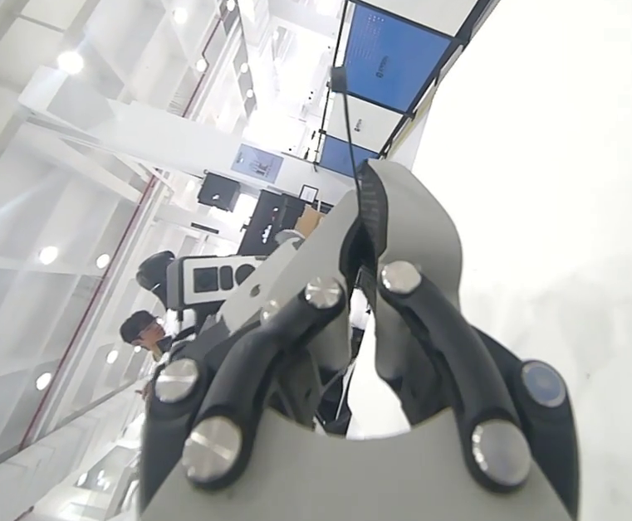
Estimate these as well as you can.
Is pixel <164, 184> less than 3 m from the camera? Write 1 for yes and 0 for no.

0

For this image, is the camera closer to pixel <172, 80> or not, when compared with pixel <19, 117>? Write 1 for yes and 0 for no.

0

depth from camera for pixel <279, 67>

about 7.60 m

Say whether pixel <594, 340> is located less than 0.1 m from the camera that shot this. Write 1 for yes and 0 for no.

0

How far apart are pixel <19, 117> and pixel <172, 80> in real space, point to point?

about 2.86 m

